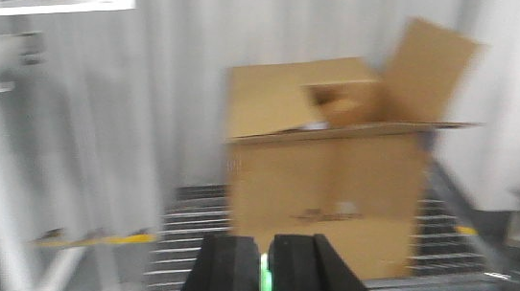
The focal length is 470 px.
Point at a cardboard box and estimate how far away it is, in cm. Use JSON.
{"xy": [345, 181], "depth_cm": 113.7}
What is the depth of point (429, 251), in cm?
139.3
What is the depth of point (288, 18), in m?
1.583
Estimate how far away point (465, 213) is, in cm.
183.0
